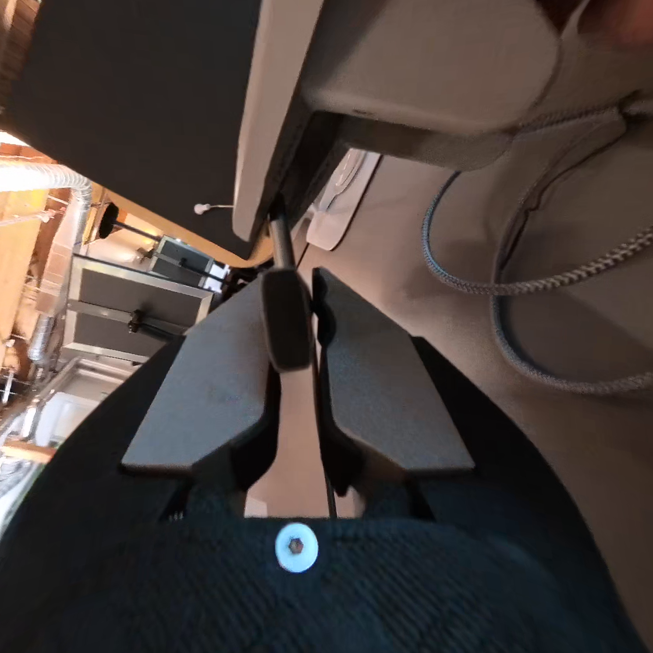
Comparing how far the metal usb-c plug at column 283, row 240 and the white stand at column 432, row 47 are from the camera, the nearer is the white stand.
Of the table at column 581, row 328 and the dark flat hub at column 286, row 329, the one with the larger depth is the table.
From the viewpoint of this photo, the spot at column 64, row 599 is 2 in away.
